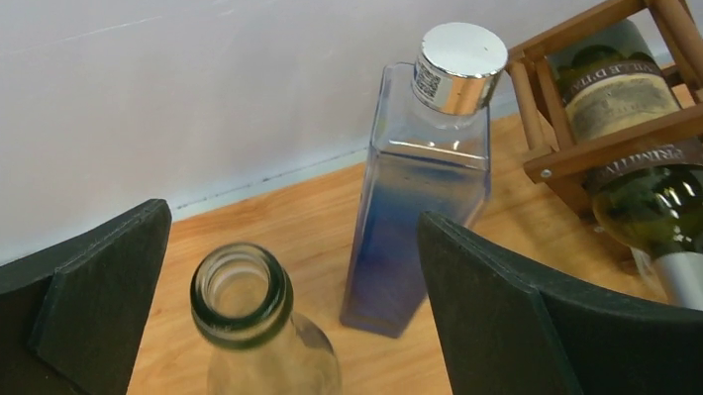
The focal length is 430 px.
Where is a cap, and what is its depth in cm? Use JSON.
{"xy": [462, 58], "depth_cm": 16.5}
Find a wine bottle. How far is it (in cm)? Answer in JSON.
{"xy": [646, 189], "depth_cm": 28.4}
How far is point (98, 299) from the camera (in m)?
0.099
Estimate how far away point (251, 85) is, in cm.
40.0
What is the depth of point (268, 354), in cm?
14.8
